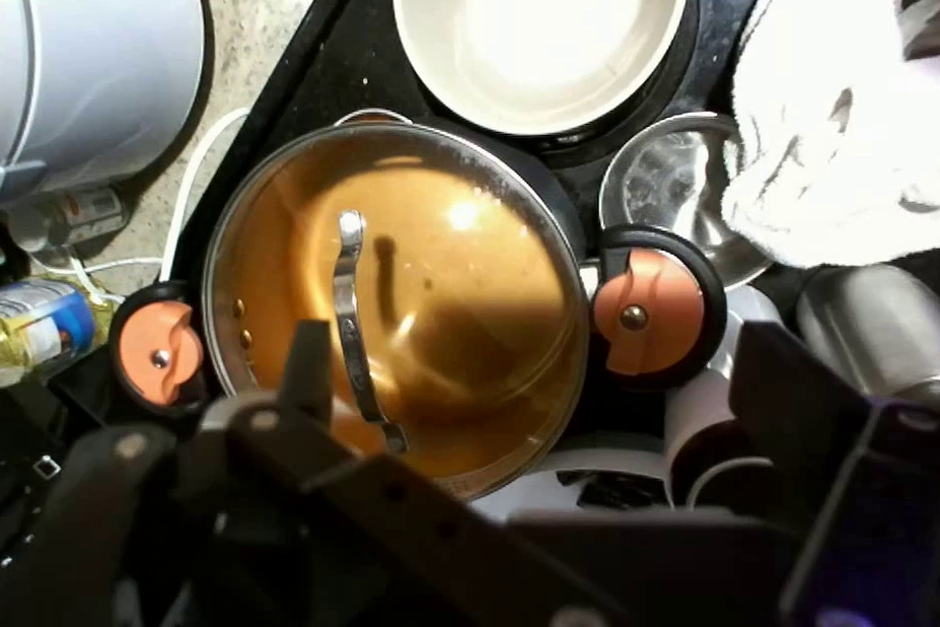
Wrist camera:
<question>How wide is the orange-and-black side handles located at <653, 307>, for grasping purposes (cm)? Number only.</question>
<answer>6.3</answer>
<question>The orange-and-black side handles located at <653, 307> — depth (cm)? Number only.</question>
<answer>36.5</answer>
